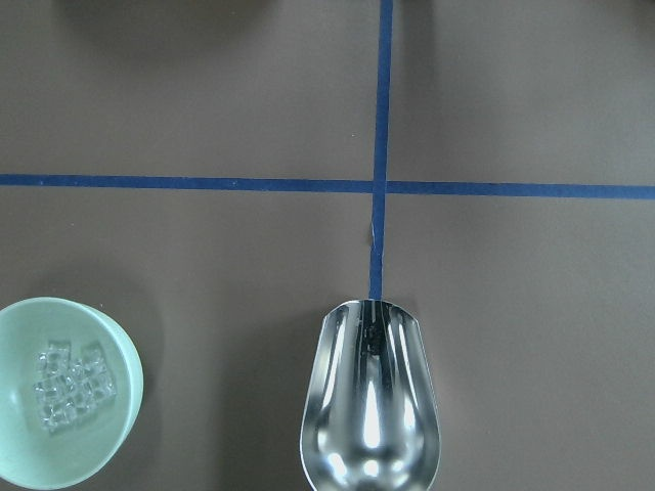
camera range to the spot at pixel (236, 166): 390 millimeters.
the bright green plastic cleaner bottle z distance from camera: Not in view.
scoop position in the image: (372, 399)
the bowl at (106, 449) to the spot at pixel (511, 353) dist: 312 millimeters.
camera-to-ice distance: 386 millimeters.
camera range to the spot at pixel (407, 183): 376 millimeters.
